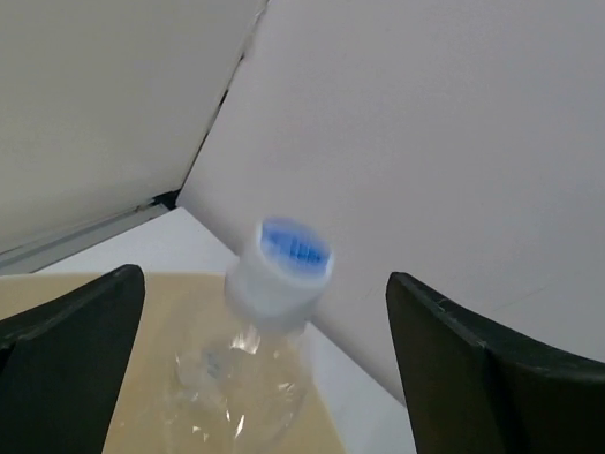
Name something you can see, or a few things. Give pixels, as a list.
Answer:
- blurred clear bottle (258, 353)

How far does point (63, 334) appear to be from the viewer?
3.75 inches

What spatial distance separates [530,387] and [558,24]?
0.514m

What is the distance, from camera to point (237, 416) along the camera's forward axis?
310 millimetres

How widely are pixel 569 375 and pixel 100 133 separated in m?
0.556

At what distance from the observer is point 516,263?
55.6cm

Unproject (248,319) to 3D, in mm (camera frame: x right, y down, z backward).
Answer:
(-37, 63, -304)

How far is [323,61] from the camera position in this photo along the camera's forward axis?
59.9cm

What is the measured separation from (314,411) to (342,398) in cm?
38.9

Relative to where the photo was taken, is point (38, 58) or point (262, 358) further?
point (38, 58)

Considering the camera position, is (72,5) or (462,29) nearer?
(72,5)

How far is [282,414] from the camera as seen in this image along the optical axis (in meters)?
0.284

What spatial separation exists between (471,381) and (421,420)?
36 mm

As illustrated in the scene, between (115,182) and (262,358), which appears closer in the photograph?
(262,358)

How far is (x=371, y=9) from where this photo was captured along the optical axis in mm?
549

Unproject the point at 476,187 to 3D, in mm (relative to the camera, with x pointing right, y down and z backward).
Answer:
(208, -48, -553)

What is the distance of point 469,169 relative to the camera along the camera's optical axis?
55.1cm

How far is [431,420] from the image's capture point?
10.8 cm
